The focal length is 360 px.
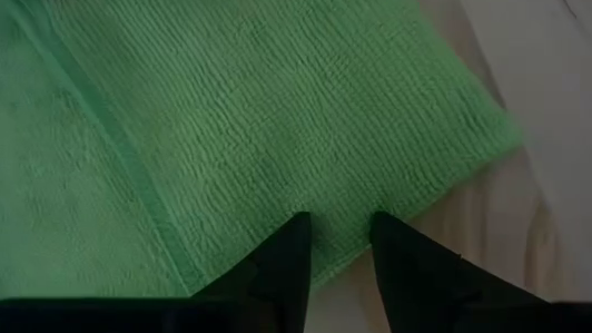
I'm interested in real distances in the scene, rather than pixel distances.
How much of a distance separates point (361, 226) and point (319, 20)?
0.07 metres

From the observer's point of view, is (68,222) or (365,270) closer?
(365,270)

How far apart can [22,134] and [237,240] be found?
0.10m

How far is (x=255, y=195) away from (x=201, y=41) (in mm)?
58

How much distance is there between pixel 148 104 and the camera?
134mm

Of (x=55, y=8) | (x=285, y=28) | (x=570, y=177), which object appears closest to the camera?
(x=570, y=177)

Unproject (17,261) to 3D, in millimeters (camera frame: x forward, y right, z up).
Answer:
(147, -110, -37)

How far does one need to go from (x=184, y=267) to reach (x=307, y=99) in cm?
7.1

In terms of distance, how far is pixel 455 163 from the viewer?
0.11m

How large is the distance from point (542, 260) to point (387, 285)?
0.168ft

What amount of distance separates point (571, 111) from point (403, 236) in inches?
2.63

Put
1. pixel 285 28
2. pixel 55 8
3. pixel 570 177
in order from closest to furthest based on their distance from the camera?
pixel 570 177, pixel 285 28, pixel 55 8

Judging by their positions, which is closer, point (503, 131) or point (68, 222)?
point (503, 131)

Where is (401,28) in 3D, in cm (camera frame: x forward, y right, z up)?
(11.5, 3.4, 4.5)

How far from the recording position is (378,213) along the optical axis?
0.340 ft

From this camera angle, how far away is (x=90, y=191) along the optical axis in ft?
0.46

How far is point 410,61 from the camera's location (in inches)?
4.47

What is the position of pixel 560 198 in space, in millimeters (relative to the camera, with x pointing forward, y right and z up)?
(101, 78, -9)

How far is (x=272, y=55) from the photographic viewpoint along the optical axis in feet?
0.41

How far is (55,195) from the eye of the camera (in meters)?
0.14

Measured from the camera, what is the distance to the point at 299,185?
0.12 meters

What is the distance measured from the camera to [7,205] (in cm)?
14.9

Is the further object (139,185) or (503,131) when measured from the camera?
(139,185)
